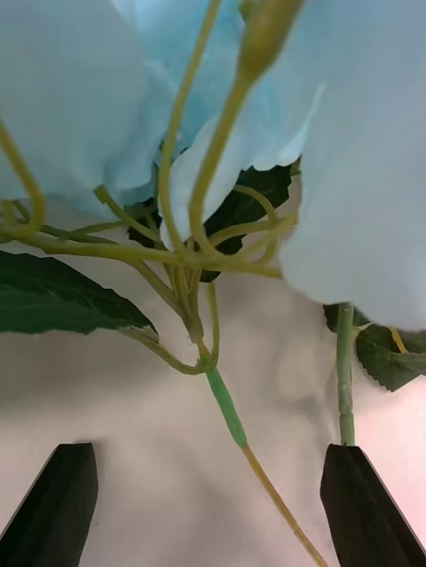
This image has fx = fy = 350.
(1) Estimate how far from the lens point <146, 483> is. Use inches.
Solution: 4.3 in.
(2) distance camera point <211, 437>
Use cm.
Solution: 11.9 cm.
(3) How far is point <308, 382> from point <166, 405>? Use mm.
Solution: 57 mm.
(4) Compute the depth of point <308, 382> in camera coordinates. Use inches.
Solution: 5.4 in.
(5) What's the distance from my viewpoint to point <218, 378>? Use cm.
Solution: 12.1 cm.
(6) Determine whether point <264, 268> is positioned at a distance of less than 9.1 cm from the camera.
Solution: No.
